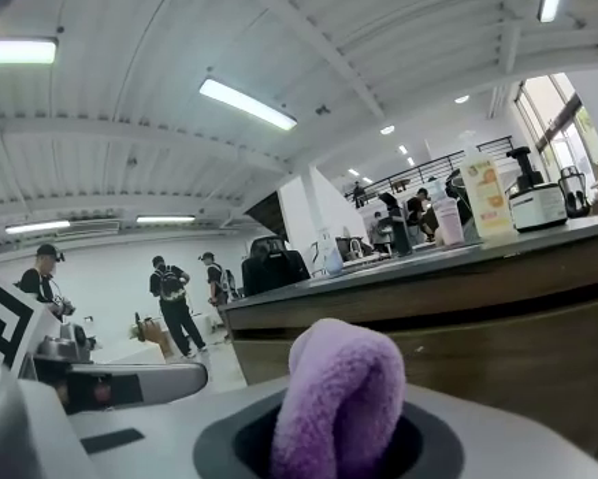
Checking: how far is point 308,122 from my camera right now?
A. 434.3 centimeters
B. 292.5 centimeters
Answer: B
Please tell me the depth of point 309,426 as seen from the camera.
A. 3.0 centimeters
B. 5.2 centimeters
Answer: B
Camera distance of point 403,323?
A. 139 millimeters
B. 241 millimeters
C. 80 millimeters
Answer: B
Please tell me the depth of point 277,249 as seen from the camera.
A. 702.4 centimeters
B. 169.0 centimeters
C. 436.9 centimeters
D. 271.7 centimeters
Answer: B
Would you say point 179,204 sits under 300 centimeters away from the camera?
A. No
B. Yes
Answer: A
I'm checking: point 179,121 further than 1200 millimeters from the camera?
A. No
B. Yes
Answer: B
